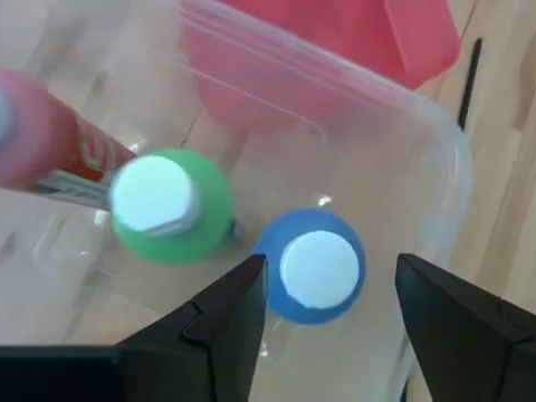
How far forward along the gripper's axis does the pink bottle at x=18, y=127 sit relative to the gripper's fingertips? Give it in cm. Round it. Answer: Approximately 5 cm.
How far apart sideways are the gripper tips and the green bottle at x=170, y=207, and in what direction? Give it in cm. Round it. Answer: 5 cm to the left, roughly.
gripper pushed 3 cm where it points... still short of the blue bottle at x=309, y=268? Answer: no
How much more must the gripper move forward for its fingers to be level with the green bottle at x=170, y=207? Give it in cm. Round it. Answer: I'd say 2 cm.
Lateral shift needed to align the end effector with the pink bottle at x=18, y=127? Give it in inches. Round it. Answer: I'd say 5 in to the left.
